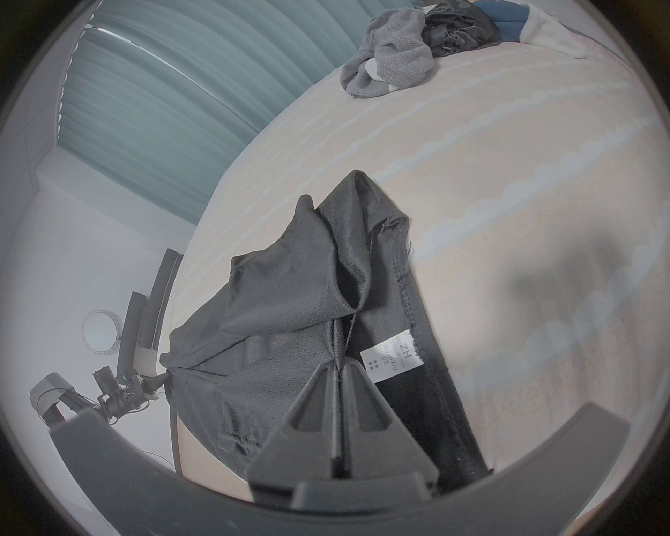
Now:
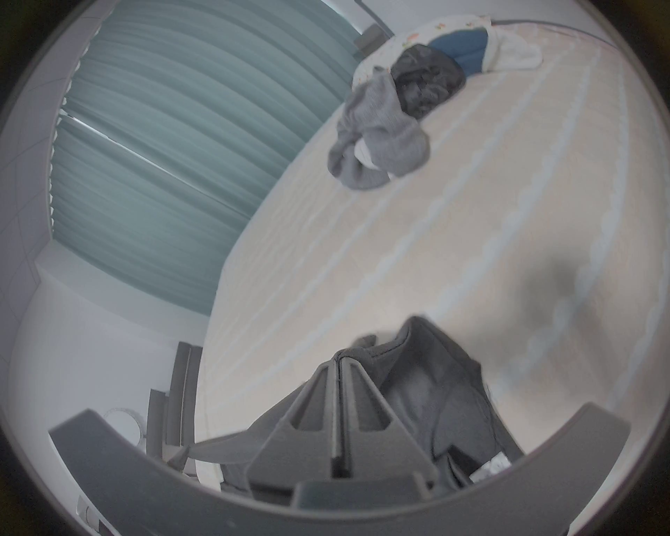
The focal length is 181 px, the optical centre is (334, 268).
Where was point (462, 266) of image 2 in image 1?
[419, 145]
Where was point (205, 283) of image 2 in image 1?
[202, 194]
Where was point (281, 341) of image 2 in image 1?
[249, 220]
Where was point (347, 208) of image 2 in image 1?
[344, 112]
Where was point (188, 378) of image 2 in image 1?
[170, 285]
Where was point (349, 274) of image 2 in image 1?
[322, 157]
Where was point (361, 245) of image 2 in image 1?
[341, 136]
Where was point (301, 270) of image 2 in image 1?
[286, 161]
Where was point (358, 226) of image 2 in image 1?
[346, 123]
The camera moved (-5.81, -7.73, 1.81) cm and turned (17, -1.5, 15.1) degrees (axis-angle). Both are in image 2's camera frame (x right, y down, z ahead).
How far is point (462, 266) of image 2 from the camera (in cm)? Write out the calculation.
In image 1: (419, 145)
Lens distortion: too large to triangulate
Estimated depth ≈ 13.7 cm
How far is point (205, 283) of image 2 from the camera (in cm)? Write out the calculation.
In image 1: (202, 194)
Lens distortion: too large to triangulate
Estimated depth ≈ 182.3 cm
